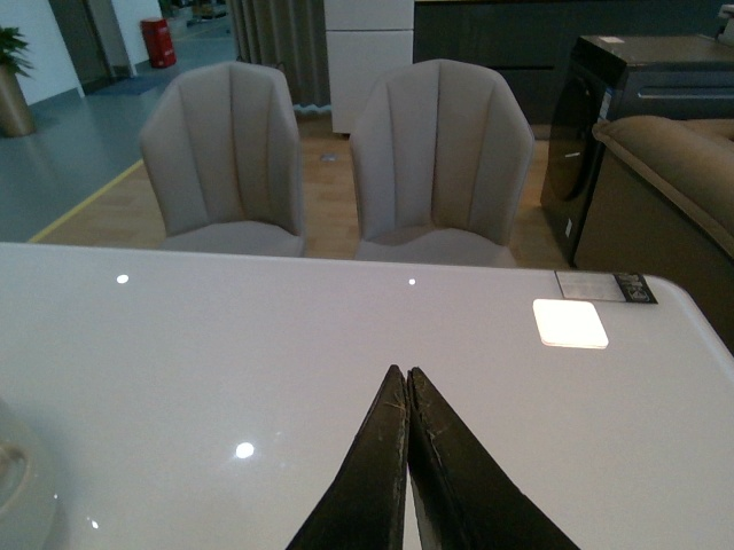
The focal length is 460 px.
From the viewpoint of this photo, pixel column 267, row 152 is one hundred twenty-four centimetres away.
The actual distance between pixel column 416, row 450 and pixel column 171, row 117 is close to one hundred thirty-one centimetres.
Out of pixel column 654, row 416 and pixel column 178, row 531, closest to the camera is pixel column 178, row 531.
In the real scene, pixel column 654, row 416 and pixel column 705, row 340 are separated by eighteen centimetres, point to point.
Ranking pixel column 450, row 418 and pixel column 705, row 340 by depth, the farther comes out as pixel column 705, row 340.
